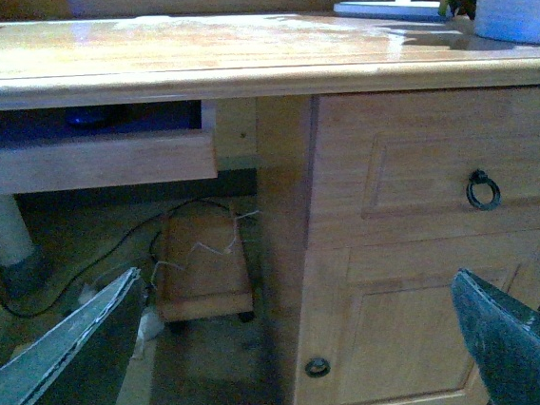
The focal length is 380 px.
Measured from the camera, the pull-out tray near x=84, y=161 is 14 in away.
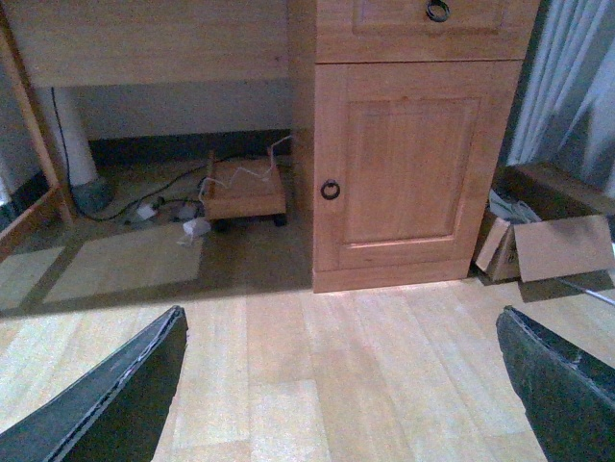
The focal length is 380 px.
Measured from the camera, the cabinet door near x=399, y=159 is 32 in away.
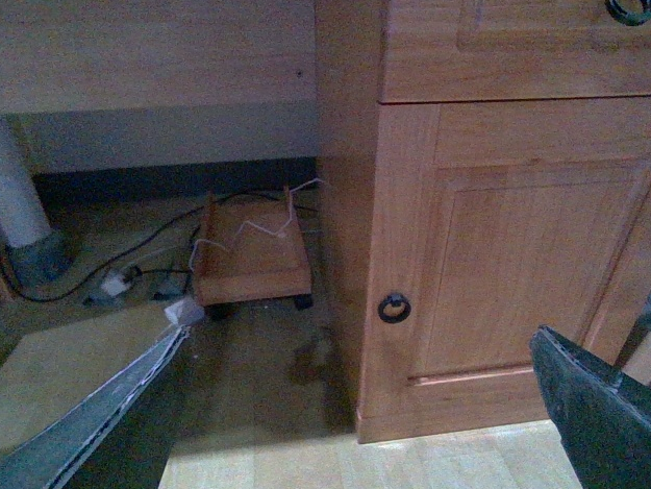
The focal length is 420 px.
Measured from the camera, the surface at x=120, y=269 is 45 in away.
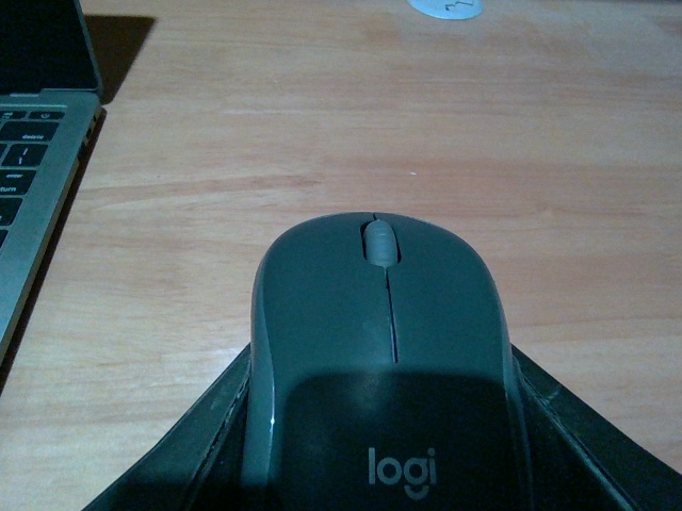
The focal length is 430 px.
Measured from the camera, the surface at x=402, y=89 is 12 in away.
